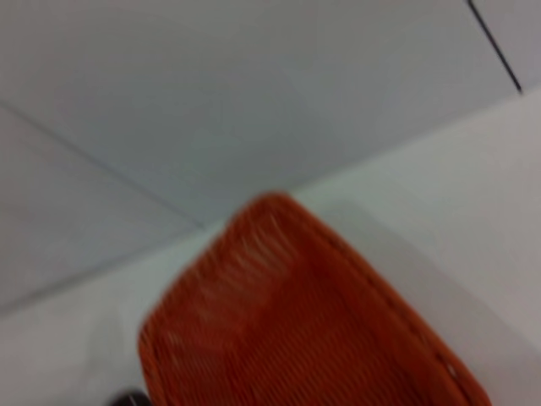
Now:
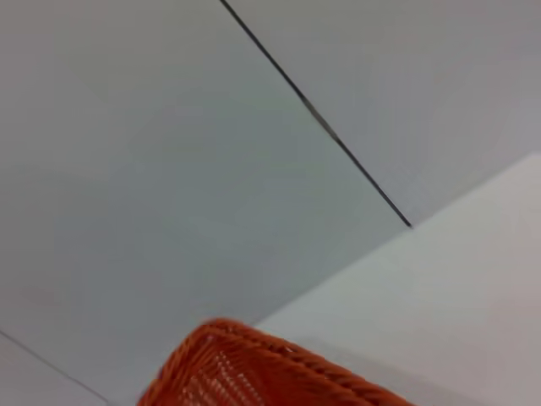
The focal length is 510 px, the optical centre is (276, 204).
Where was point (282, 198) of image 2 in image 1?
[390, 51]
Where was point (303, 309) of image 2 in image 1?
[389, 159]
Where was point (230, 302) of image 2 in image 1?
[316, 148]
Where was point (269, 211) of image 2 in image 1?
[372, 64]
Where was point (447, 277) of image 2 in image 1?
out of view
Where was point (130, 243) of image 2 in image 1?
[226, 90]
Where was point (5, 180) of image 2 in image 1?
[100, 21]
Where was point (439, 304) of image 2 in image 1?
out of view
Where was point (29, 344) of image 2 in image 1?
[125, 175]
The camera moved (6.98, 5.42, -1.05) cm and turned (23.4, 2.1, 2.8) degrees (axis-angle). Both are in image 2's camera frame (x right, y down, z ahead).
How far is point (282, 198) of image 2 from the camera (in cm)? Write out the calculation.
Match in image 1: (390, 51)
Lens distortion: small
Corrected for the turn = (390, 51) rotated by (-23.4, -2.1, -2.8) degrees = (364, 259)
Disparity in x = 364 − 282 = 82 px
Pixels from centre = 364 − 276 = 88 px
Depth = (focal length × move right − pixels from centre × move ahead) ÷ disparity = (510 × 6.98 − 88 × (-1.05)) ÷ 82 = (3559.8 − (-92.4)) ÷ 82 = 3652.2 ÷ 82 = 44.5 cm
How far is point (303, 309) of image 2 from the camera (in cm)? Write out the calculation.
Match in image 1: (389, 159)
Lens distortion: small
Corrected for the turn = (389, 159) rotated by (-23.4, -2.1, -2.8) degrees = (377, 367)
Disparity in x = 377 − 303 = 74 px
Pixels from centre = 377 − 276 = 101 px
Depth = (focal length × move right − pixels from centre × move ahead) ÷ disparity = (510 × 6.98 − 101 × (-1.05)) ÷ 74 = (3559.8 − (-106.05)) ÷ 74 = 3665.85 ÷ 74 = 49.5 cm
